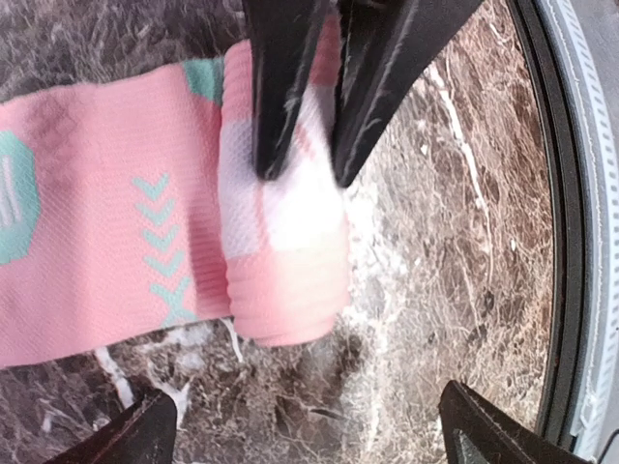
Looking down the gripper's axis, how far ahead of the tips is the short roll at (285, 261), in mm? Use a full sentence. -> Counting only the direction the gripper points, the short roll at (285, 261) is ahead of the jaw tips by 7 mm.
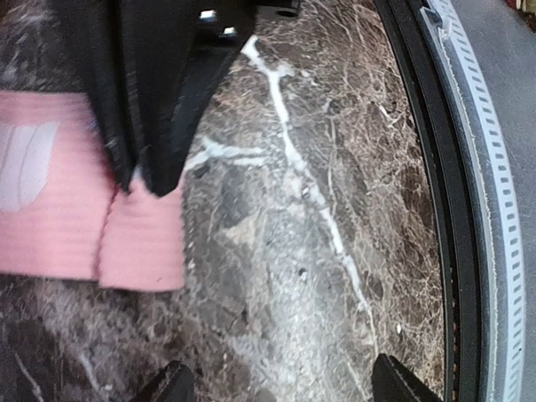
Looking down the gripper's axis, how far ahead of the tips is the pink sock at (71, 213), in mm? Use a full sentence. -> Counting only the direction the gripper points, the pink sock at (71, 213) is ahead of the jaw tips by 29 mm.
